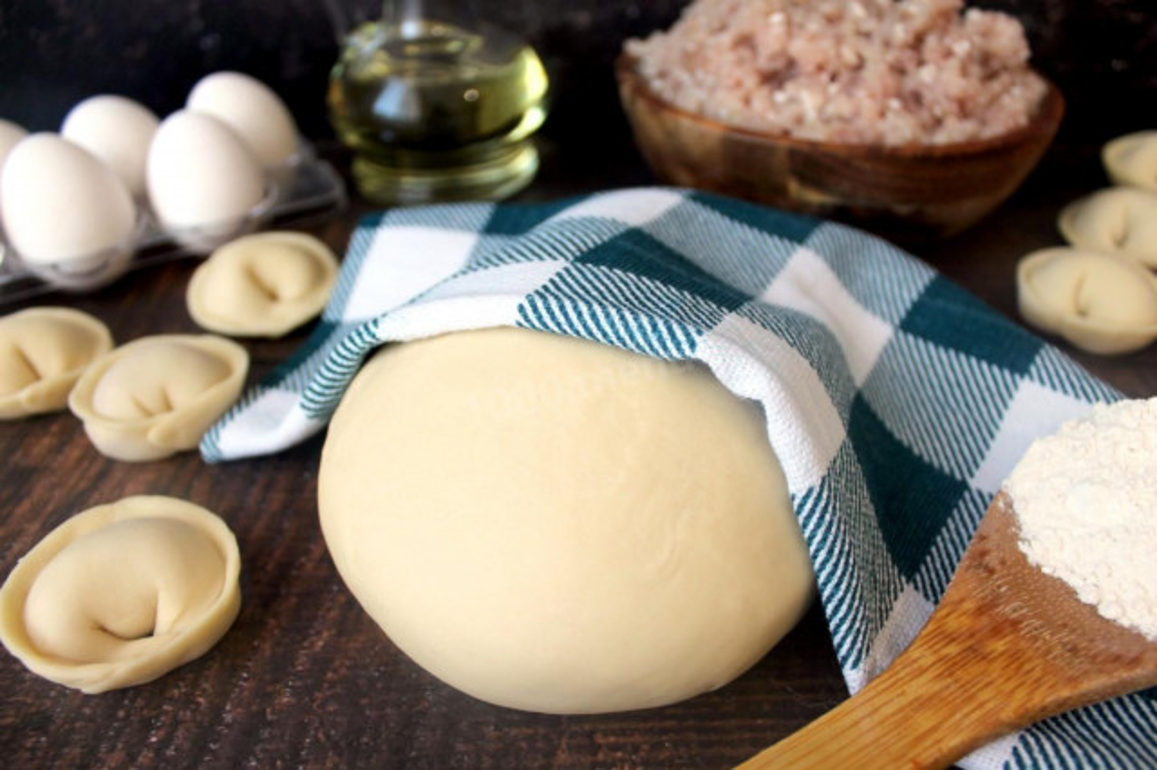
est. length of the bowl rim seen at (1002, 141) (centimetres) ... 17.5
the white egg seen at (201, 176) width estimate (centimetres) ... 4.5
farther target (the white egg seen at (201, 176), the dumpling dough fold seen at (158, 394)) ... white egg
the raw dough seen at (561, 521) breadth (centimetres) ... 14.4
